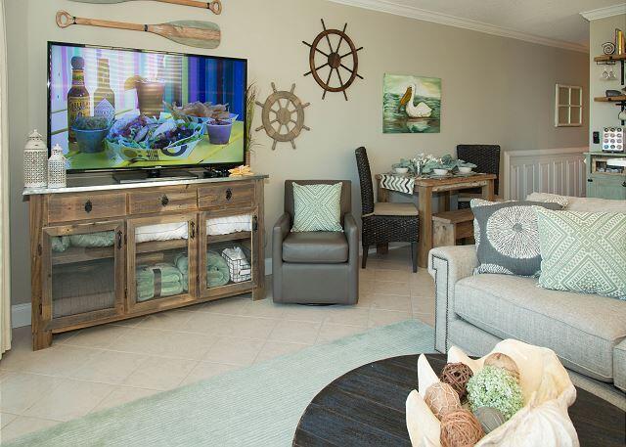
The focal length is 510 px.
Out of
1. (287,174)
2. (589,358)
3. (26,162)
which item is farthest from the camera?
(287,174)

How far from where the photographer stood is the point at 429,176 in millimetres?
4949

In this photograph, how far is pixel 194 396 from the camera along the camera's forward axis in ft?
7.93

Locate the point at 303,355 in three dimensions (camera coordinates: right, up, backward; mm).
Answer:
(-52, -741, -2871)

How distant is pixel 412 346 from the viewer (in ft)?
9.78

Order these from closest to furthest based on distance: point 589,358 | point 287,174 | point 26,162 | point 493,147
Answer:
1. point 589,358
2. point 26,162
3. point 287,174
4. point 493,147

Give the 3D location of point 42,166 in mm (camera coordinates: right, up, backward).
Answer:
(-1578, 331, -2984)

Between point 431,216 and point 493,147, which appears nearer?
point 431,216

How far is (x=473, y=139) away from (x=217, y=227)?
3.80 metres

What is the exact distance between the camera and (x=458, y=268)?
8.95ft

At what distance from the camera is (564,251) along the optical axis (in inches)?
95.3

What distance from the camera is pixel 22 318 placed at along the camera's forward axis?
3396 millimetres

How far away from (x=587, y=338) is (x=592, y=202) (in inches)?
42.7

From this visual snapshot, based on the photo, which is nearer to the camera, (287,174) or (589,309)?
(589,309)

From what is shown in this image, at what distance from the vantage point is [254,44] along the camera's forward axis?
4305 mm

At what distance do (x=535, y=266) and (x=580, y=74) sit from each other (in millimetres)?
6083

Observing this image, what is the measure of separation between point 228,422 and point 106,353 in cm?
111

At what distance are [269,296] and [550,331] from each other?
2.26m

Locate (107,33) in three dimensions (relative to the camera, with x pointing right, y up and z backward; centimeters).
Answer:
(-144, 132, -357)

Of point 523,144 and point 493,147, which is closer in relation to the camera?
point 493,147

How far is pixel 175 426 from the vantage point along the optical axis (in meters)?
2.16

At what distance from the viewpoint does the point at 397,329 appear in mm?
3270

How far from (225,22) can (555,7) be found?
3.44m
